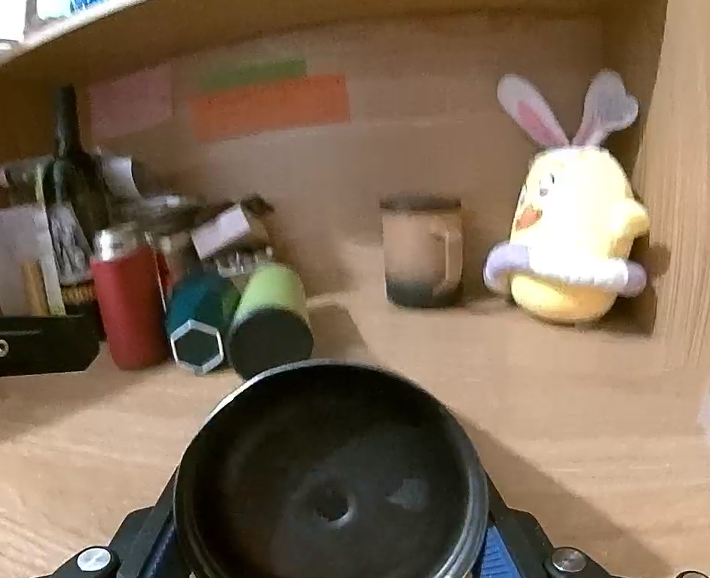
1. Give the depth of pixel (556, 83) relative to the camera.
Approximately 0.483 metres.
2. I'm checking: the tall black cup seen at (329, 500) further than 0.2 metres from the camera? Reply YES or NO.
NO.
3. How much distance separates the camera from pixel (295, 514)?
Approximately 0.100 metres.
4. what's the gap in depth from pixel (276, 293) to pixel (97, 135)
Approximately 0.223 metres.
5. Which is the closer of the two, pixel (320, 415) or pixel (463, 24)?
Pixel (320, 415).
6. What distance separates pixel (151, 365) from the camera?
Approximately 0.398 metres.
